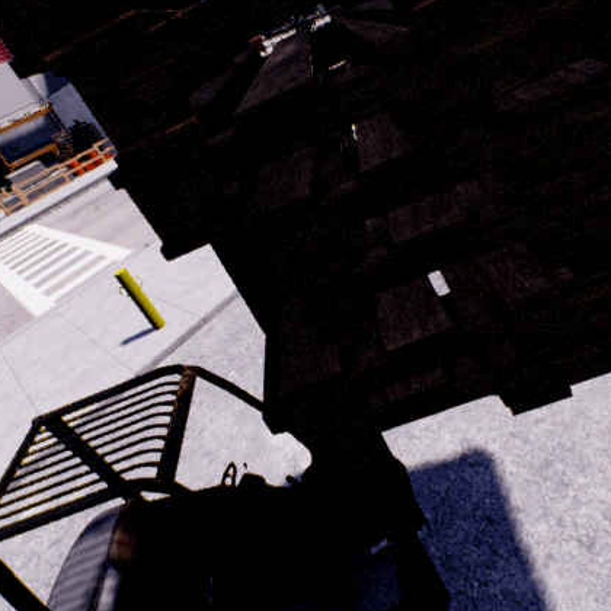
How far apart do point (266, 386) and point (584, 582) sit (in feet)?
8.36

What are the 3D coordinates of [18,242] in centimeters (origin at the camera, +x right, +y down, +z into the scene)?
(-1269, -293, 2116)

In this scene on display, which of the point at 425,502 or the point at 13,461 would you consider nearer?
the point at 13,461

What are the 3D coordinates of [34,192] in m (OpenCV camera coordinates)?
(-15.94, -6.80, 27.81)

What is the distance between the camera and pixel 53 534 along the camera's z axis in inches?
220

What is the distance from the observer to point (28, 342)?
10.2 meters

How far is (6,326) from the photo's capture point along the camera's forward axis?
490 inches

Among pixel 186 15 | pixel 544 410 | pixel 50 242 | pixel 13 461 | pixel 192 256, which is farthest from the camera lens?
pixel 50 242

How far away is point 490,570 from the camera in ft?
11.2

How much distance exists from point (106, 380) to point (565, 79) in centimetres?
769

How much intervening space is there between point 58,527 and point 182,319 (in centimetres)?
339

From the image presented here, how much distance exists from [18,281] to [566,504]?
1670cm

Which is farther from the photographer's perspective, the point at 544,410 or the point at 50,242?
the point at 50,242

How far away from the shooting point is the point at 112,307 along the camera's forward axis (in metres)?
9.78

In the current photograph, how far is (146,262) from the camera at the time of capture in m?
11.2

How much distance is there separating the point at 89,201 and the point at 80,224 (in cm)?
409

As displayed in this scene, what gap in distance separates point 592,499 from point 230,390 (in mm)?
2745

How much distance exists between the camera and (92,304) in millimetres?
10386

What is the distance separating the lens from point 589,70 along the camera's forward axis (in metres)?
1.34

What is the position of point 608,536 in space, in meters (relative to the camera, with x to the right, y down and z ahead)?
(2.08, 1.56, 3.23)

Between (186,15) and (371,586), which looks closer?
(186,15)

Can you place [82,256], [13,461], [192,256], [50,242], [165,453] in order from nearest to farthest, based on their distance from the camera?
[165,453] < [13,461] < [192,256] < [82,256] < [50,242]

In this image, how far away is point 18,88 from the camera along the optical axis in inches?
1284
